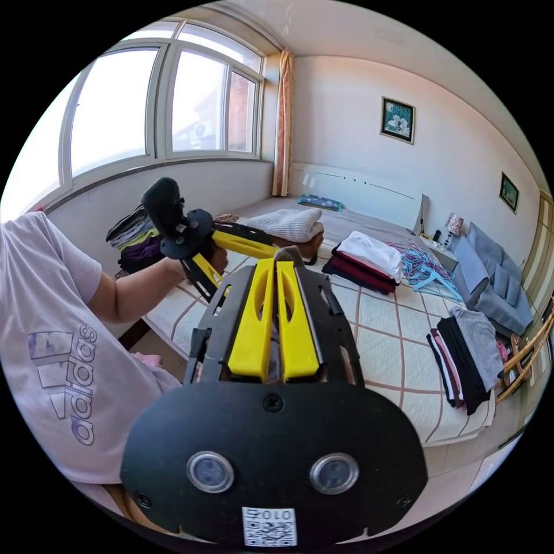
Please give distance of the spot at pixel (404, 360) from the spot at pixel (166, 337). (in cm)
Estimated: 81.8 centimeters.
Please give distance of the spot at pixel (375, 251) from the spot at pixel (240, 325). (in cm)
Estimated: 72.8 centimeters.
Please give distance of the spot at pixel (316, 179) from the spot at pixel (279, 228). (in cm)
Estimated: 173.0 centimeters.
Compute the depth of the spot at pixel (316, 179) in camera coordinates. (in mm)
Depth: 1895 millimeters.
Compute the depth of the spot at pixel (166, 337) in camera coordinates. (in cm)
Its depth is about 49.0 centimeters.
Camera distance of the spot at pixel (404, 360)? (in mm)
That's 384 millimeters.
